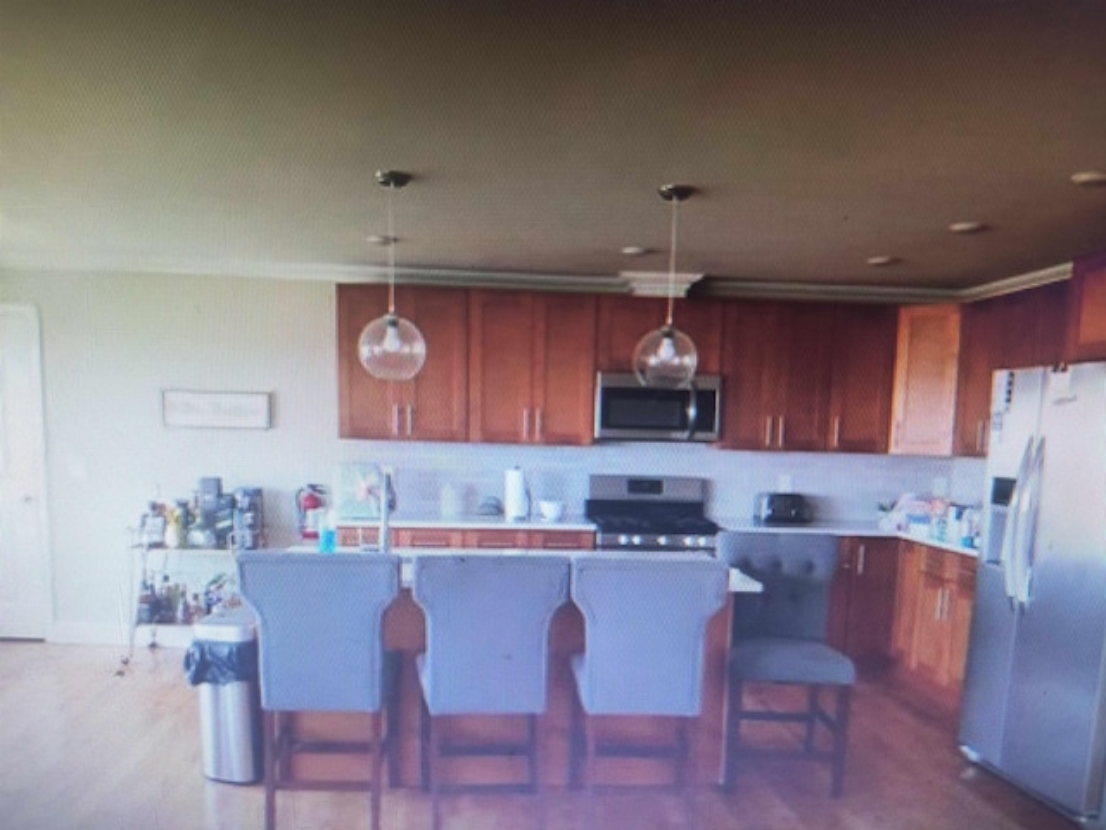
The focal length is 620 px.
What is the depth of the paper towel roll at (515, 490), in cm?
393.8
